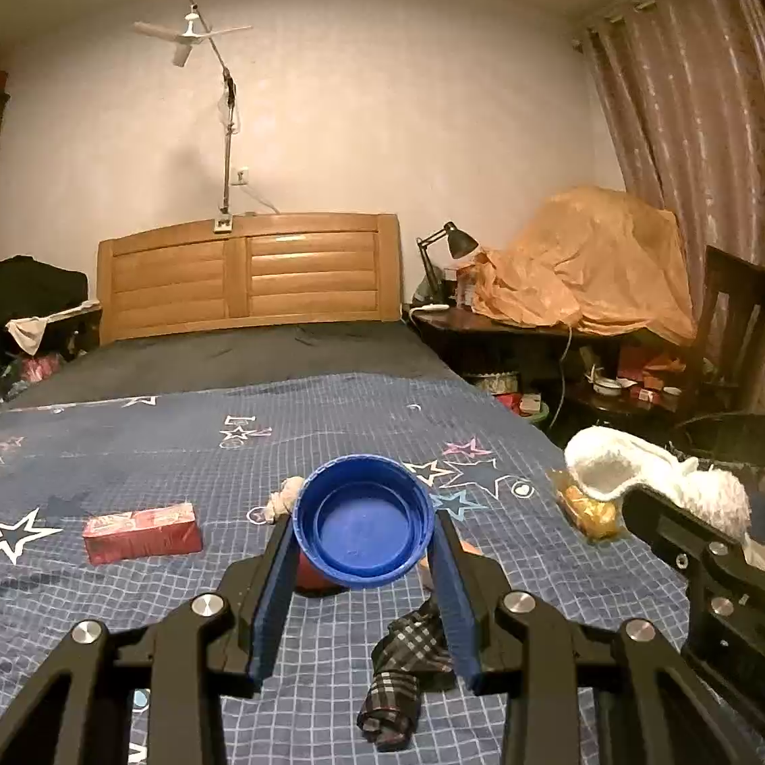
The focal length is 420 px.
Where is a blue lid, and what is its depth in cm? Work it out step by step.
Pixel: (363, 515)
Opposite edges: (315, 567), (409, 473)
Size in the image = sqrt((409 - 315)^2 + (567 - 473)^2) = 133 px
True size ≈ 3.7 cm
Distance = focal length * true size / size in the image = 420 * 3.7 / 133 = 11.7 cm
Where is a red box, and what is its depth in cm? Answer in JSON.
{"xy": [157, 530], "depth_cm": 38.2}
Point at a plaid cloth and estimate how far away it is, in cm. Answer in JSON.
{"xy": [412, 661], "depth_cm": 24.3}
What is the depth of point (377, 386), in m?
0.93
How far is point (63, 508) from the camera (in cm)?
46.1
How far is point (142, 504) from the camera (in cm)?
48.7
